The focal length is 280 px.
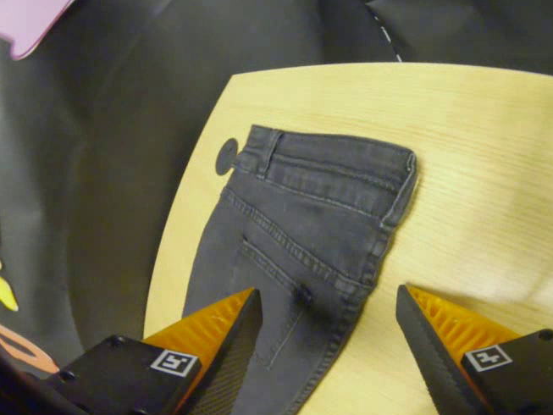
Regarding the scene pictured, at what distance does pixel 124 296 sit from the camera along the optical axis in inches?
20.93

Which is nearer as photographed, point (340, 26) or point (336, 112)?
point (336, 112)

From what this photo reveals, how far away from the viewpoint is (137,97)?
39.1cm

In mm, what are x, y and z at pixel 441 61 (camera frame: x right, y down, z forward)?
(469, -485, 577)

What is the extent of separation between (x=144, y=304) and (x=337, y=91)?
65.0cm

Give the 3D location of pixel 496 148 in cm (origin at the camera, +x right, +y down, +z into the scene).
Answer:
(12.1, -3.5, 11.1)

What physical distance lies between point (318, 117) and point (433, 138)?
4.62 inches

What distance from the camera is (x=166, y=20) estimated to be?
342mm

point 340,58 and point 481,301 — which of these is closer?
point 481,301

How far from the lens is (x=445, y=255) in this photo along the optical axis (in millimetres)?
129

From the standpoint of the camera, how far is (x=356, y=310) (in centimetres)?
16.0

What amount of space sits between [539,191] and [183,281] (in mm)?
451

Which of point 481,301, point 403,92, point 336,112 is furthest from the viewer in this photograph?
point 336,112

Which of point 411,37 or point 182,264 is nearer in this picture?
point 182,264

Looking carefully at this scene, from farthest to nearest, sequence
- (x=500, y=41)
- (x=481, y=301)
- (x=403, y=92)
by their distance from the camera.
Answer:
1. (x=500, y=41)
2. (x=403, y=92)
3. (x=481, y=301)

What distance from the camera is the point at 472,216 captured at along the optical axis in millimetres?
120

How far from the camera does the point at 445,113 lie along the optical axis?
13.9 cm

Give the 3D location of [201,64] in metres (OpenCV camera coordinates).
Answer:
(-0.152, -0.291, 0.428)

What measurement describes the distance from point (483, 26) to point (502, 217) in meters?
0.730

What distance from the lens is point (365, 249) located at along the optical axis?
0.531 ft

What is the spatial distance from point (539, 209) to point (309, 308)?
165 millimetres

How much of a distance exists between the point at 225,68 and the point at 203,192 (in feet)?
0.913

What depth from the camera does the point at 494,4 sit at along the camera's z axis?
0.304m
